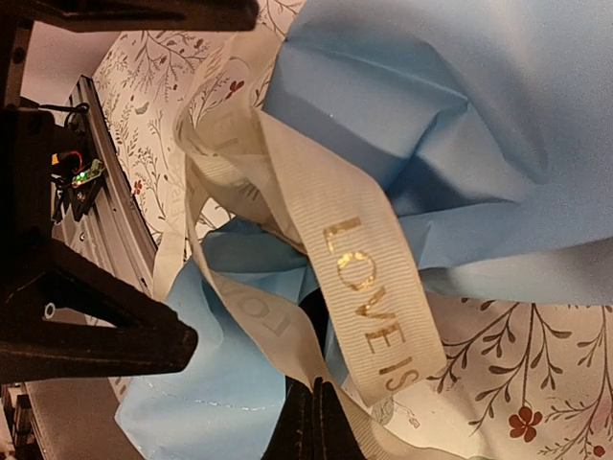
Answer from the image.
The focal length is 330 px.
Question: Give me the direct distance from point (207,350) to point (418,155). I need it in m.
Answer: 0.102m

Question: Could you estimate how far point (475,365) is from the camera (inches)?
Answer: 5.1in

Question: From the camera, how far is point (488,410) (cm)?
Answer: 12.1cm

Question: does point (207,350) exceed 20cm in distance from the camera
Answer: no

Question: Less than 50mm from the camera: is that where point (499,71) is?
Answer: no

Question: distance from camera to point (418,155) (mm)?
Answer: 103mm

